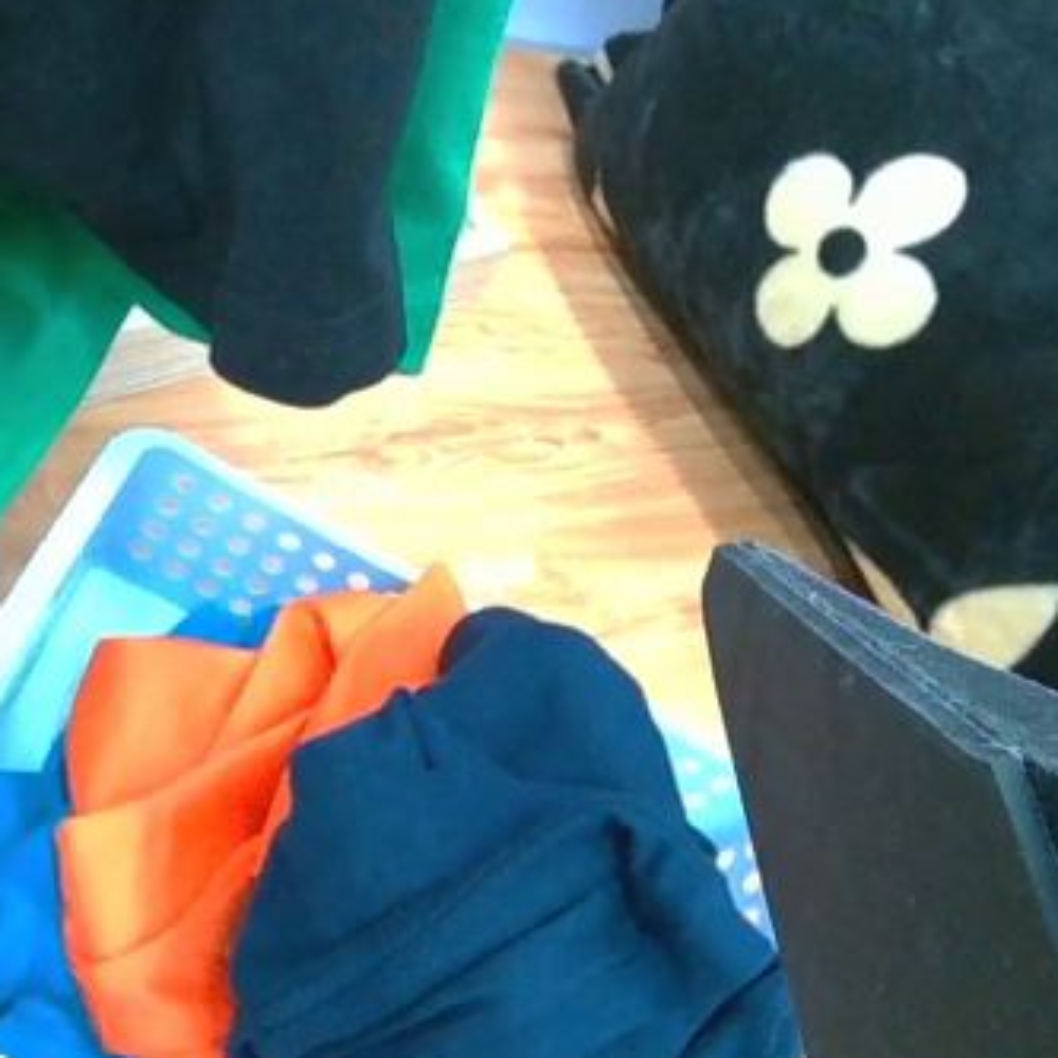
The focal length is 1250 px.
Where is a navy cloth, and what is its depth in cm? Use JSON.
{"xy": [497, 957], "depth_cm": 28.5}
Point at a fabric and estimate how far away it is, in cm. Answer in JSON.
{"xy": [179, 792], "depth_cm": 36.3}
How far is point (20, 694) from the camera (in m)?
0.444
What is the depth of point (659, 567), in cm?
64.2
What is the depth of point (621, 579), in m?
0.625
